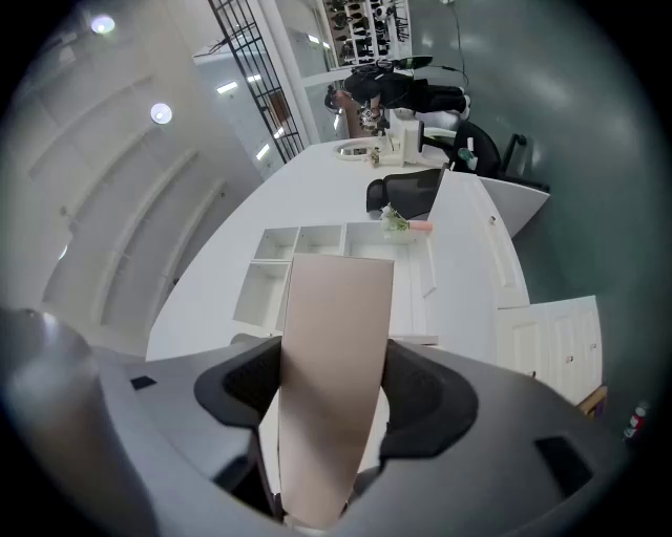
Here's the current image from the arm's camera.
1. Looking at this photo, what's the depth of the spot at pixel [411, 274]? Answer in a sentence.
The spot at pixel [411, 274] has a depth from the camera of 103.0 centimeters.
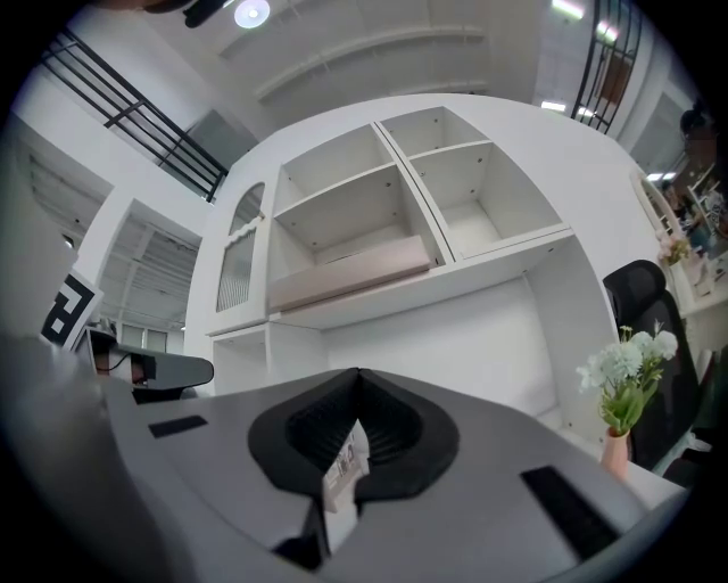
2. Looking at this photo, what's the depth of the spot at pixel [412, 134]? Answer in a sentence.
The spot at pixel [412, 134] has a depth from the camera of 54.7 centimeters.
